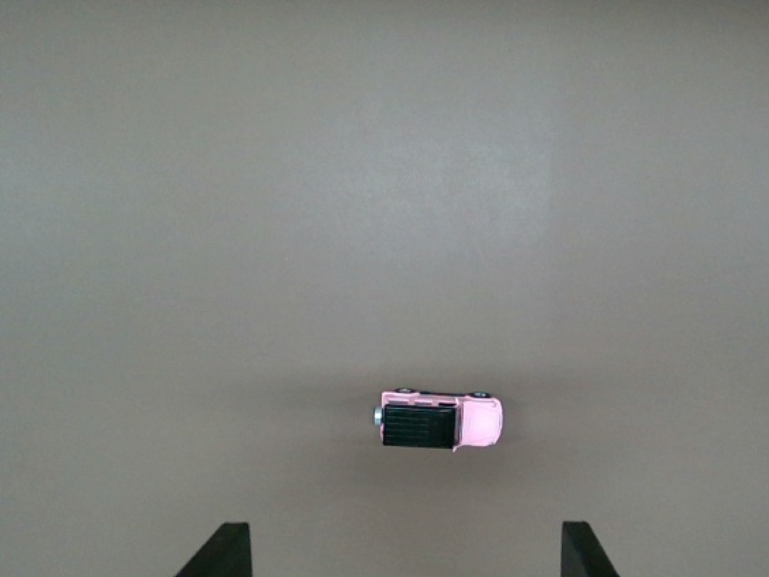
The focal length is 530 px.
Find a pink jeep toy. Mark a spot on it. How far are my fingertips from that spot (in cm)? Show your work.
Where the fingertips would meet: at (407, 533), depth ≈ 16.4 cm
Pink jeep toy: at (413, 419), depth ≈ 51.8 cm
Ahead = object depth − fingertip depth = 51.8 − 16.4 = 35.4 cm
Right of the fingertips ≈ -1.6 cm
Down from the fingertips ≈ 2.2 cm
Distance = √(ahead² + right² + down²) = √(35.4² + (-1.6)² + 2.2²) = 35.5 cm
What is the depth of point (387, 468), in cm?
57.7
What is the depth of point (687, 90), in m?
0.532
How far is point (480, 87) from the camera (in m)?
0.530
